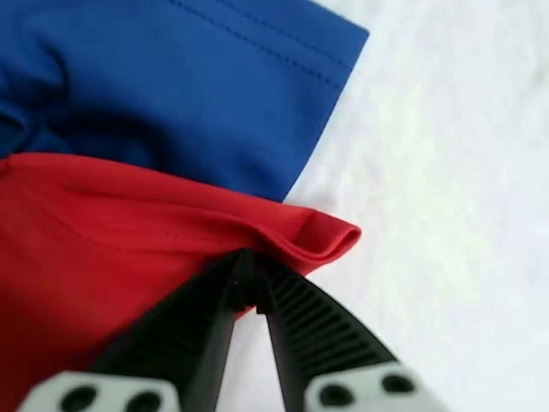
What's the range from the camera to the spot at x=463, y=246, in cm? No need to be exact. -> Depth: 15 cm.
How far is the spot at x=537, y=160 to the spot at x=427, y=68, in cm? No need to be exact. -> Approximately 6 cm.
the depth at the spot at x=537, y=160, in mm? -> 152 mm, roughly.
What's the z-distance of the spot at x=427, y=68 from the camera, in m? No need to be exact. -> Its depth is about 0.14 m.
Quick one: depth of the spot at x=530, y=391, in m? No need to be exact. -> Approximately 0.16 m.
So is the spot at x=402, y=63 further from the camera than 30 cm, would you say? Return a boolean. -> False
